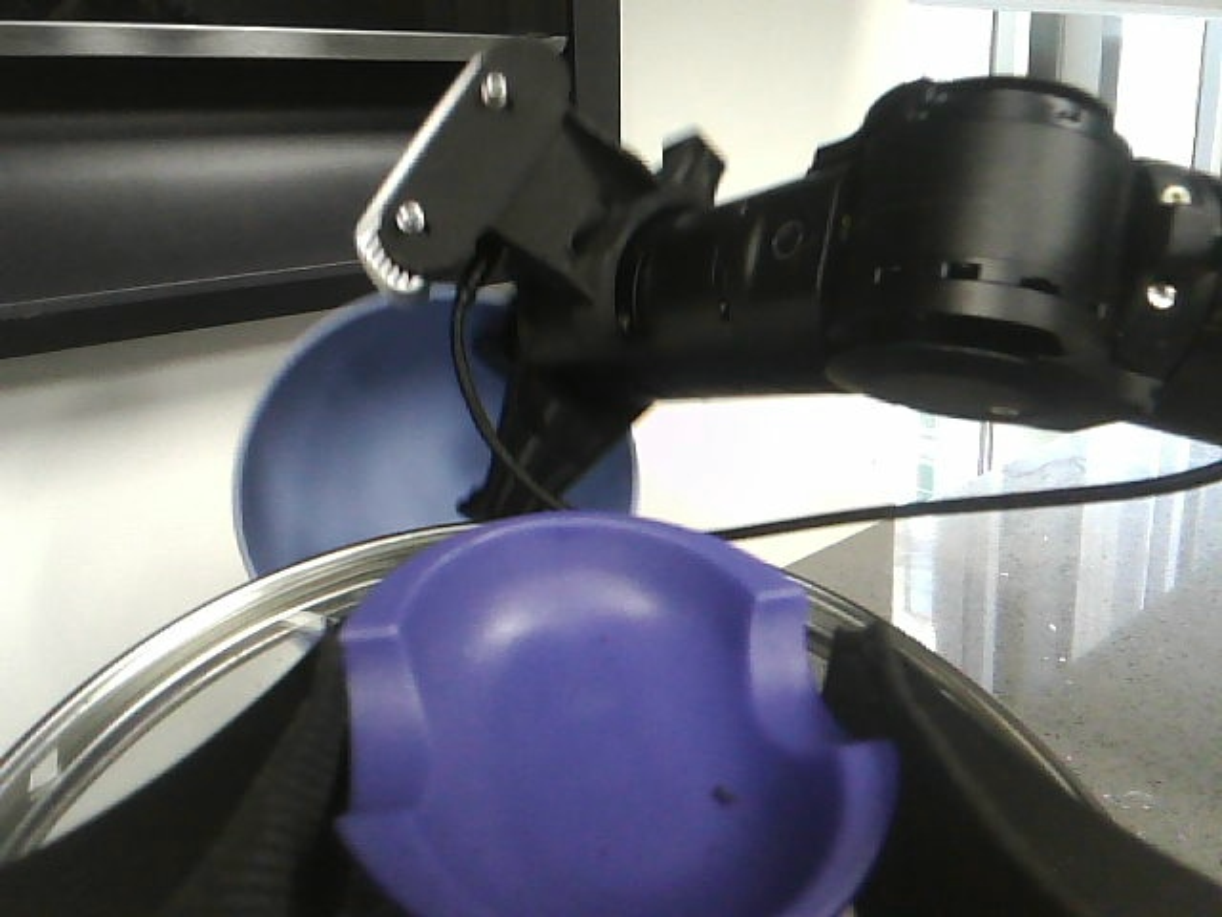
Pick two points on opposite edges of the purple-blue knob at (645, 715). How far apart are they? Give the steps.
Physical size: about 5.3 cm
Opposite edges: (350, 715), (831, 715)
Size in the image = 831 - 350 = 481 px
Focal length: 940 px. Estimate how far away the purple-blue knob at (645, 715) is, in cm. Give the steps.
Depth = focal length * physical size / size in the image = 940 * 5.3 / 481 = 10.4 cm
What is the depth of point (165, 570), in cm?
51.2
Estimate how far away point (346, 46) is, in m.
0.461
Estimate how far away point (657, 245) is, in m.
0.264
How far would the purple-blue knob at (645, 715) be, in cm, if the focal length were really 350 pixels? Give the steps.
Depth = focal length * physical size / size in the image = 350 * 5.3 / 481 = 3.9 cm
